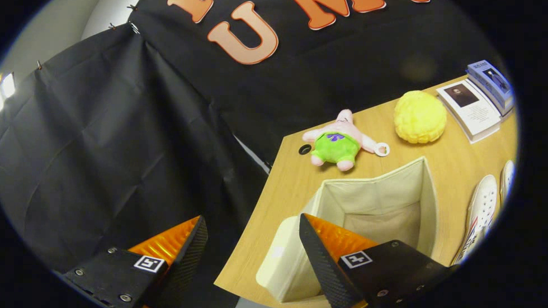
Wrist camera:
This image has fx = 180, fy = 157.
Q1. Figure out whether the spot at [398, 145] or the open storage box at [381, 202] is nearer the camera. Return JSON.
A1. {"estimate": "open storage box at [381, 202]"}

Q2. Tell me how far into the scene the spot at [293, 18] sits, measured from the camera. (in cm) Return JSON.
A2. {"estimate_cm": 51.1}

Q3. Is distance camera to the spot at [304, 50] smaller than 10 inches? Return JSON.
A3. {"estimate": false}

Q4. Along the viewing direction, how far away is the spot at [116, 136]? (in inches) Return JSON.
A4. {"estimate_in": 20.8}

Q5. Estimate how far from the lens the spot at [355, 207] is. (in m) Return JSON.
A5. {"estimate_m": 0.340}

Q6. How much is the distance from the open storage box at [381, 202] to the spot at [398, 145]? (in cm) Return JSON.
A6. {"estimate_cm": 26.0}

